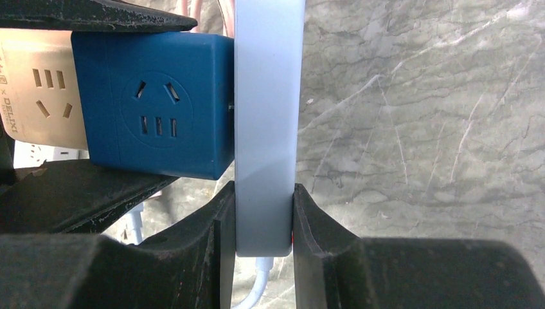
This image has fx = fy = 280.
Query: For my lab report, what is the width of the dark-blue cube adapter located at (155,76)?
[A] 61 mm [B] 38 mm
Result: [A] 61 mm
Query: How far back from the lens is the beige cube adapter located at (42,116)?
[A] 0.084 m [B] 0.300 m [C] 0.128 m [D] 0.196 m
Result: [C] 0.128 m
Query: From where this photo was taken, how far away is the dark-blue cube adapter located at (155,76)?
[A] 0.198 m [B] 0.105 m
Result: [B] 0.105 m
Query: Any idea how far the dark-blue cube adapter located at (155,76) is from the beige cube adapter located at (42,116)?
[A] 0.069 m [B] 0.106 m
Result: [A] 0.069 m
